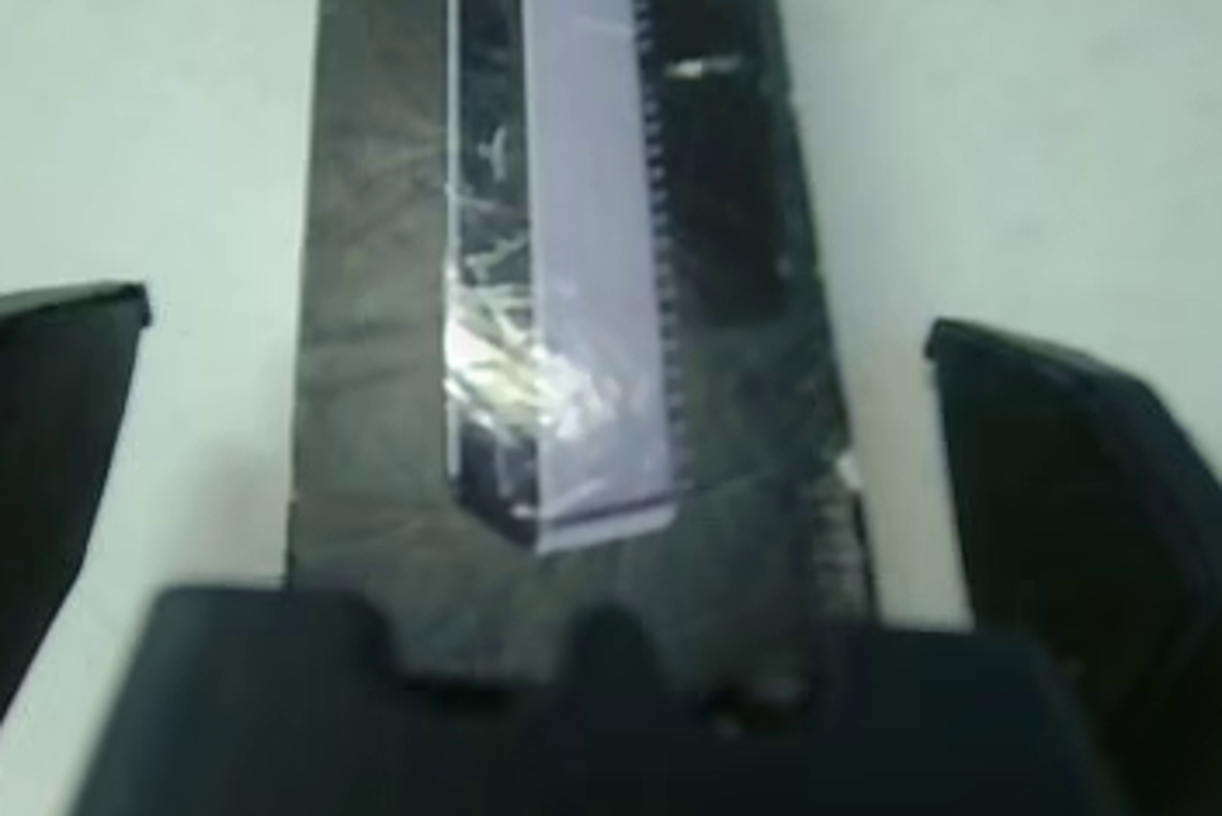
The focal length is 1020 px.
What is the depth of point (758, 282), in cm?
10.2
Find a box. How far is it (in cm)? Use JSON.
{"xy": [567, 394], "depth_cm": 9.8}
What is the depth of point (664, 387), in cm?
9.7
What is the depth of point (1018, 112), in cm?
13.9
